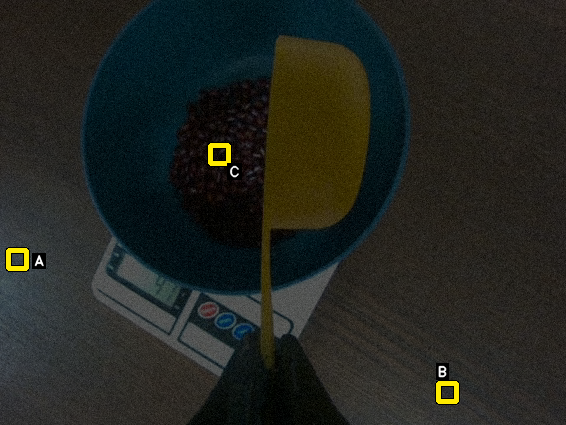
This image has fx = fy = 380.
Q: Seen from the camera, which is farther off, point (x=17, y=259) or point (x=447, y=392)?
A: point (x=17, y=259)
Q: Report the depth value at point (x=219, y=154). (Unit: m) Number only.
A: 0.252
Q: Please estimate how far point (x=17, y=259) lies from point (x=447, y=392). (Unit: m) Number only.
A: 0.346
